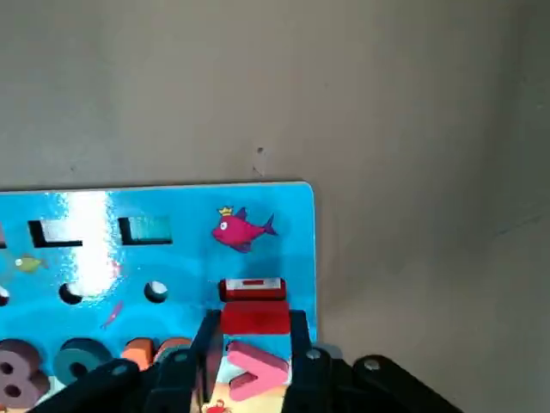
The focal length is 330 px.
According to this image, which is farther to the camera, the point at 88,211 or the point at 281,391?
the point at 281,391

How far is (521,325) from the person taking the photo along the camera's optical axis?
0.171m

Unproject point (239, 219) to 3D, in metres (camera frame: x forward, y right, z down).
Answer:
(0.156, -0.017, 0.005)

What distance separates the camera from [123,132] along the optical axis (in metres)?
0.150

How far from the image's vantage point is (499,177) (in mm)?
151

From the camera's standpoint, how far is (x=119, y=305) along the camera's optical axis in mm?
170

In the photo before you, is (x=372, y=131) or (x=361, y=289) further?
(x=361, y=289)

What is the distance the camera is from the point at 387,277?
0.166 meters

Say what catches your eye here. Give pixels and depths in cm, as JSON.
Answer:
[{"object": "printed pink fish", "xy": [241, 227], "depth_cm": 15.7}, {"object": "orange number", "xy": [137, 351], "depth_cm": 17.1}]

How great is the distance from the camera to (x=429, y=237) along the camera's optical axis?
160 mm

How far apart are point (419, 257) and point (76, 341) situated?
182 mm

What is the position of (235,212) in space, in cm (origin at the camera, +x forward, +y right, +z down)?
(15.5, -1.9, 0.2)

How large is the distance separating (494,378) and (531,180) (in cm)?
10.9

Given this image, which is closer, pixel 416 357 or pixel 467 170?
pixel 467 170

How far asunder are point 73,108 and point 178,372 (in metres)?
0.122

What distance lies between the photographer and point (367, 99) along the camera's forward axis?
0.144 metres

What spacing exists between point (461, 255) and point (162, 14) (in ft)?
0.571

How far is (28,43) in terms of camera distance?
0.142 m
